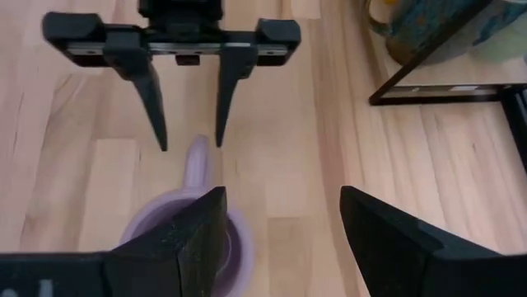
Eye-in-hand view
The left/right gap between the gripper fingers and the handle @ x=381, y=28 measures 115 mm to the right.
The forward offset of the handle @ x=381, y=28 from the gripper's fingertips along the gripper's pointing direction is 212 mm.
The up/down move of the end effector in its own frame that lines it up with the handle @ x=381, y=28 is 78 mm up.
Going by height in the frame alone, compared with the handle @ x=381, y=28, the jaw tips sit lower.
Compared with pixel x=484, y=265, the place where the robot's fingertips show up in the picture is higher.
